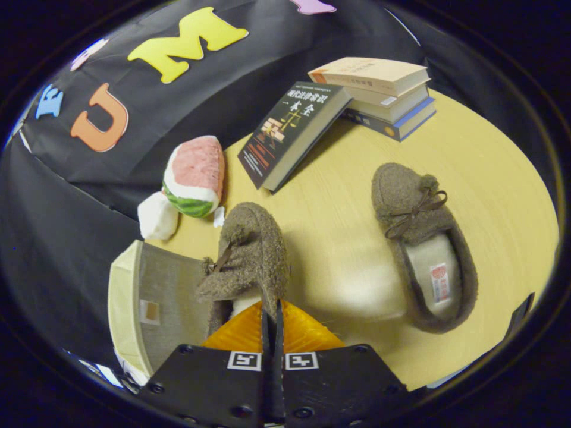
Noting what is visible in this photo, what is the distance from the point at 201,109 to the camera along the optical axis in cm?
51.1

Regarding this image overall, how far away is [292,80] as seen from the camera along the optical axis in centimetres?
48.8

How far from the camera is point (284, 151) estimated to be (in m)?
0.33

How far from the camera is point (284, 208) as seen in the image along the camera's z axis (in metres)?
0.35

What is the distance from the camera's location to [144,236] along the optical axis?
437 millimetres

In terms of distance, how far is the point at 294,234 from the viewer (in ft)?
1.02

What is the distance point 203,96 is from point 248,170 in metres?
0.39

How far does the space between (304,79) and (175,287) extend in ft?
2.43

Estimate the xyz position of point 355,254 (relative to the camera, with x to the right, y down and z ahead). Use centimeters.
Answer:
(9.5, 6.2, 24.2)

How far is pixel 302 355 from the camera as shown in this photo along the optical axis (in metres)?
0.06

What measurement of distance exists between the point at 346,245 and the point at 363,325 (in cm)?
13.0

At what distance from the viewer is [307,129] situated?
30.1 centimetres

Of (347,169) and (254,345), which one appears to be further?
(347,169)

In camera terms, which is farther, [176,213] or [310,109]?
[176,213]

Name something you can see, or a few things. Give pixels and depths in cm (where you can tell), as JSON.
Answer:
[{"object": "brown fuzzy slipper", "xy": [251, 249]}, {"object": "dark book", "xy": [293, 134], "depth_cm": 32.1}, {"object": "storage box", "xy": [123, 296]}, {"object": "watermelon-slice plush", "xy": [194, 175], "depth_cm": 38.0}, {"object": "wooden table", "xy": [346, 238], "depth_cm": 26.2}]

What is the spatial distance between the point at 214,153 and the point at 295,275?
40.6 centimetres

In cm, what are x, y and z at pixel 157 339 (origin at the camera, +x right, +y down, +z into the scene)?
(-17.1, 19.3, 15.4)

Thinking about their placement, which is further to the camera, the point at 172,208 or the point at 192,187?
the point at 172,208
